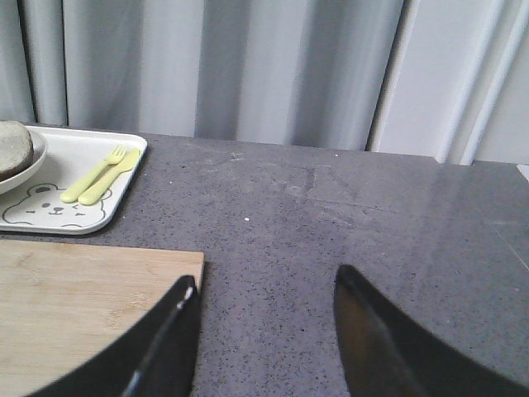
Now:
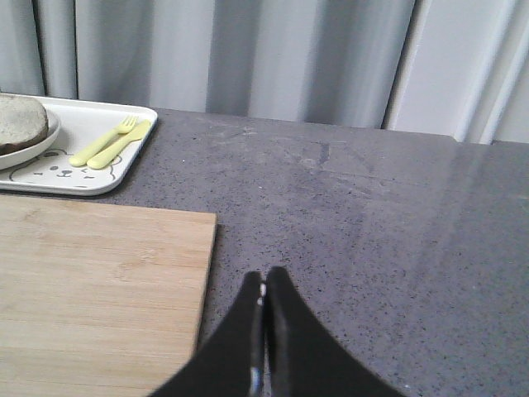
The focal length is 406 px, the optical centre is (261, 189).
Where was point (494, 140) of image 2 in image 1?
[474, 160]
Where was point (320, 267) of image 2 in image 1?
[303, 305]
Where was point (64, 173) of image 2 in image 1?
[55, 210]
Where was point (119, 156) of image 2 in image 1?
[109, 190]
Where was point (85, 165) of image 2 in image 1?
[76, 200]
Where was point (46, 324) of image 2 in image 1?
[42, 378]
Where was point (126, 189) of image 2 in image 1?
[117, 226]
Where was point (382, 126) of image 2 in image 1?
[366, 148]
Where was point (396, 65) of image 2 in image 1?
[378, 91]
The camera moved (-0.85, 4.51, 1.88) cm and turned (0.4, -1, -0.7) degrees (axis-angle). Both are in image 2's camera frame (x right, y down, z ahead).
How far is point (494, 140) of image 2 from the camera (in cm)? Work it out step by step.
Match in image 1: (474, 160)
Lens distortion: small
Without the rotation = (474, 160) rotated by (-0.4, 1, 0.7) degrees = (483, 165)
Parallax in y = 165 - 140 = 25 px
Pixels from centre = 165 - 189 = -24 px
Depth = (focal length * move down - pixels from centre * move ahead) / parallax = (406 * 4.51 - (-24) * 1.88) / 25 = (1831.06 - (-45.12)) / 25 = 1876.18 / 25 = 75.0 cm
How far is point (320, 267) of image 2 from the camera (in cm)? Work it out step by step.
Match in image 1: (303, 305)
Lens distortion: small
Without the rotation = (303, 305) rotated by (-0.4, 1, 0.7) degrees = (309, 309)
Parallax in y = 309 - 267 = 42 px
Pixels from centre = 309 - 189 = 120 px
Depth = (focal length * move down - pixels from centre * move ahead) / parallax = (406 * 4.51 - 120 * 1.88) / 42 = (1831.06 - 225.6) / 42 = 1605.46 / 42 = 38.2 cm
